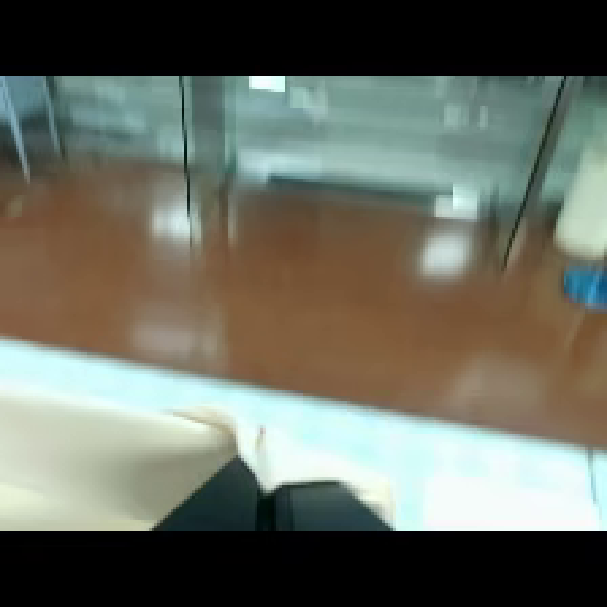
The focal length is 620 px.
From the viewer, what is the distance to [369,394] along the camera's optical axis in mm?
1009

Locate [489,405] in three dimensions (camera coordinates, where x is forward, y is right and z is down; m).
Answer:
(0.993, 0.360, 0.109)

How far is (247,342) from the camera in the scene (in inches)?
43.65

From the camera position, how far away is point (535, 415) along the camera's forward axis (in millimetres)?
978

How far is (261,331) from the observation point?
3.719 ft

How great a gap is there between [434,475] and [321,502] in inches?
30.59

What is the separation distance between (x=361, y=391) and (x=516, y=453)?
247 mm

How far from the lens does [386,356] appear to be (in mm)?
1080

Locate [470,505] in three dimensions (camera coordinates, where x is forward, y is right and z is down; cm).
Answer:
(83.5, 27.7, 22.6)

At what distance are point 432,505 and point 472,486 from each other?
71 millimetres

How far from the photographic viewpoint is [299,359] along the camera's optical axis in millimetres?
1074

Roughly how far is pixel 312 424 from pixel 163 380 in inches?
9.85

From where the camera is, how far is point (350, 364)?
3.486ft

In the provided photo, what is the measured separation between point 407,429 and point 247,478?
31.98 inches

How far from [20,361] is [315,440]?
0.503 meters

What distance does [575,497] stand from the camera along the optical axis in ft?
2.786

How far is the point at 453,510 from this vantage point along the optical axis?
2.719 feet

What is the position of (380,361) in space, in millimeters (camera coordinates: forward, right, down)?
(1068, 202, 42)
